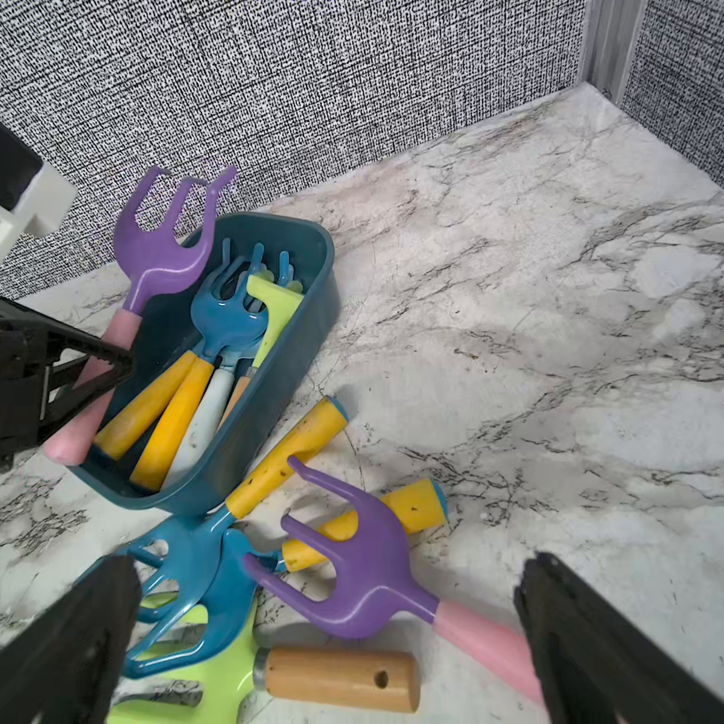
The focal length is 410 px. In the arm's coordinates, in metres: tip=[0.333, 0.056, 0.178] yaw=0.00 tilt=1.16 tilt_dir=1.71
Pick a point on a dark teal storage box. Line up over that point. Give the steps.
Dark teal storage box: pixel (303, 325)
Going straight down, the gripper lands at: (419, 649)
Offset right in the picture ≈ -0.057 m
Offset up in the picture ≈ 0.190 m
Picture right, in the arm's axes = (cos(yaw), sin(yaw)) = (cos(0.00), sin(0.00)) = (1.000, 0.000)
Picture up, in the arm's axes = (-sin(yaw), cos(yaw)) = (0.000, 1.000)
Move = offset right · picture right + offset up · picture up = -0.057 · (1.000, 0.000) + 0.190 · (0.000, 1.000) = (-0.057, 0.190) m
Target = tip + move = (0.333, 0.056) + (-0.057, 0.190) = (0.276, 0.246) m
Length of the move = √((-0.057)² + 0.190²) = 0.198 m
Already lined up (within 0.02 m)? 0.198 ≥ 0.02, so no
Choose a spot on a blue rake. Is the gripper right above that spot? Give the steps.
Blue rake: pixel (227, 313)
Going straight down, the gripper lands at: (419, 649)
Offset right in the picture ≈ -0.131 m
Offset up in the picture ≈ 0.225 m
Picture right, in the arm's axes = (cos(yaw), sin(yaw)) = (cos(0.00), sin(0.00)) = (1.000, 0.000)
Picture up, in the arm's axes = (-sin(yaw), cos(yaw)) = (0.000, 1.000)
Move = offset right · picture right + offset up · picture up = -0.131 · (1.000, 0.000) + 0.225 · (0.000, 1.000) = (-0.131, 0.225) m
Target = tip + move = (0.333, 0.056) + (-0.131, 0.225) = (0.202, 0.281) m
Length of the move = √((-0.131)² + 0.225²) = 0.260 m
Lined up (within 0.02 m)? 0.260 ≥ 0.02, so no
